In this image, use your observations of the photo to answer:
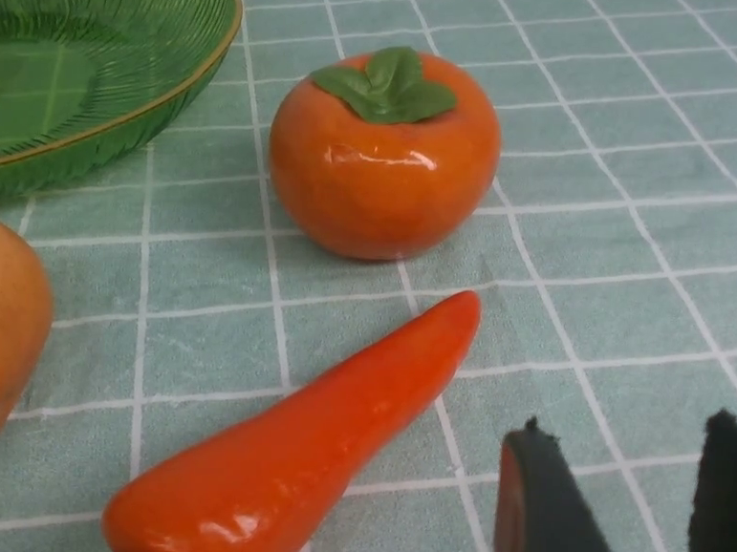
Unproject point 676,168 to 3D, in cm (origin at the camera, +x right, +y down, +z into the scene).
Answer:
(12.8, -4.5, 37.8)

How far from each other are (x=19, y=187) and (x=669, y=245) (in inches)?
9.98

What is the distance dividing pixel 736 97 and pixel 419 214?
0.671 feet

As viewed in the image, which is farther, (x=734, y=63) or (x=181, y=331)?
(x=734, y=63)

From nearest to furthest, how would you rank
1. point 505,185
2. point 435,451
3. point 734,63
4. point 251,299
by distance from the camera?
point 435,451 → point 251,299 → point 505,185 → point 734,63

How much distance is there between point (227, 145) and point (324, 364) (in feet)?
0.455

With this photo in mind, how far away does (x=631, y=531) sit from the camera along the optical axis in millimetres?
252

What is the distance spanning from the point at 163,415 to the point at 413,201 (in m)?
0.109

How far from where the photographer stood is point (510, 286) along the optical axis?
32.4 cm

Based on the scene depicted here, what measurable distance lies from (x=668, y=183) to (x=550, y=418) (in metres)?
0.140

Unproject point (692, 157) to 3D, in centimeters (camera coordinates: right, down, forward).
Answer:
(13.7, -5.0, 38.4)

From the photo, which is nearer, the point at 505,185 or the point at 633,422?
the point at 633,422

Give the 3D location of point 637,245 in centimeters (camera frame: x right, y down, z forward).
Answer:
(10.2, -1.1, 34.2)

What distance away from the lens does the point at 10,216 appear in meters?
0.344

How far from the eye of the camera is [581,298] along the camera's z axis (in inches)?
12.62

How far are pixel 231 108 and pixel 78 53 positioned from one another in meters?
0.102

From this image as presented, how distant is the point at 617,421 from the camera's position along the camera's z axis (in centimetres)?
28.0

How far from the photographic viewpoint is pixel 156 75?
423 mm

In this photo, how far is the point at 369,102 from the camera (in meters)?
0.304

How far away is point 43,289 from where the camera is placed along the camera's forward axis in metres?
0.270

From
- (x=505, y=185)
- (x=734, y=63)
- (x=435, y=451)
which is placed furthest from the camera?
(x=734, y=63)

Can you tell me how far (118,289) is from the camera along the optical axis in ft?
1.036

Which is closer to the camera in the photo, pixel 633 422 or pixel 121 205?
pixel 633 422
